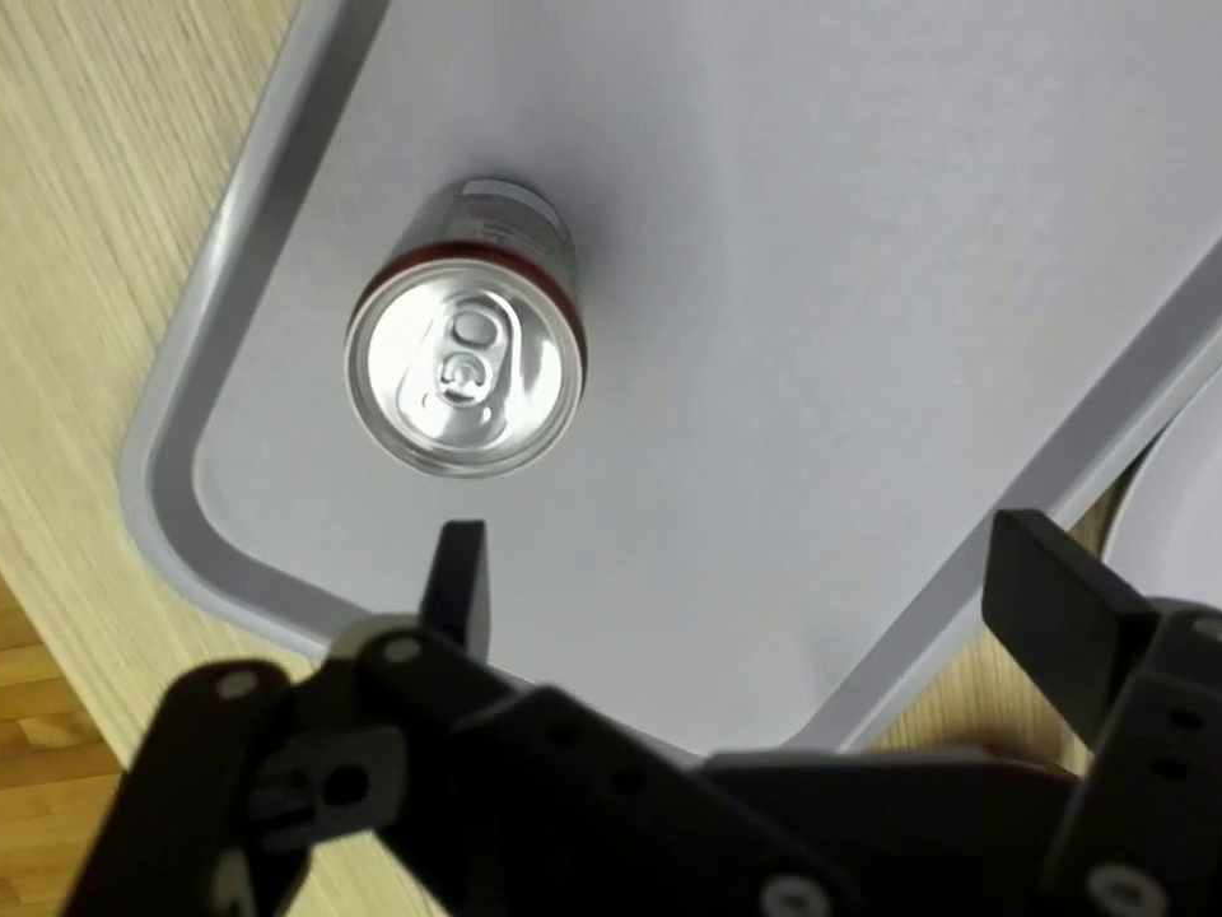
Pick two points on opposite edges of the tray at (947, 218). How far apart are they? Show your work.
Real size: about 34.8 cm
Edges: (150, 376), (1206, 376)
Size in pixels = 1206 - 150 = 1056 px
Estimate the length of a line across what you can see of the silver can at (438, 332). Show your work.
Real size: about 5.2 cm
Edges: (346, 344), (578, 316)
Size in pixels = sqrt((578 - 346)^2 + (344 - 316)^2) = 234 px
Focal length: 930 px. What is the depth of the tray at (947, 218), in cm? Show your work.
Distance = focal length * real size / size in pixels = 930 * 34.8 / 1056 = 30.6 cm
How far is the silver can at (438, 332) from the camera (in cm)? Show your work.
Distance = focal length * real size / size in pixels = 930 * 5.2 / 234 = 20.7 cm
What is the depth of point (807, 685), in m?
0.379
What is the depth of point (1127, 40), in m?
0.279
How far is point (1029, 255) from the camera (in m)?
0.306
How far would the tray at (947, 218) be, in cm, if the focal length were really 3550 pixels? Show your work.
Distance = focal length * real size / size in pixels = 3550 * 34.8 / 1056 = 117.0 cm
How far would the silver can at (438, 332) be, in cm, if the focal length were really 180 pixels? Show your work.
Distance = focal length * real size / size in pixels = 180 * 5.2 / 234 = 4.0 cm
